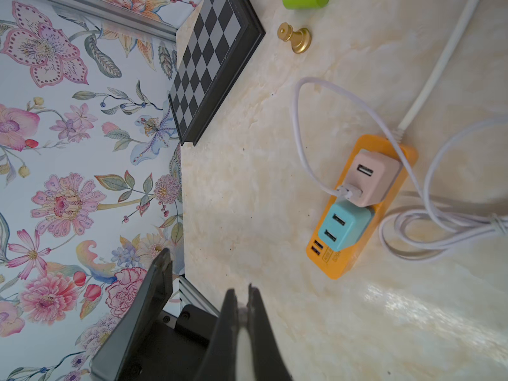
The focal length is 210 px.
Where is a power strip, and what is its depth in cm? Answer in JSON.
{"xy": [345, 260], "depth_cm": 24.0}
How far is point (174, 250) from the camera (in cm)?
73.4
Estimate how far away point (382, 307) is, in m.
0.24
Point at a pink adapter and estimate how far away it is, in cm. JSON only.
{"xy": [373, 177], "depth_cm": 17.4}
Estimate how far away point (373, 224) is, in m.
0.23
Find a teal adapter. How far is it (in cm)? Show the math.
Pixel: (345, 227)
Edges: (327, 213), (362, 235)
Span in the image = sqrt((362 - 327)**2 + (235 - 213)**2) = 41 px
True span ~ 4.1 cm
Distance = focal length * true span / span in the image = 210 * 4.1 / 41 = 21.0 cm
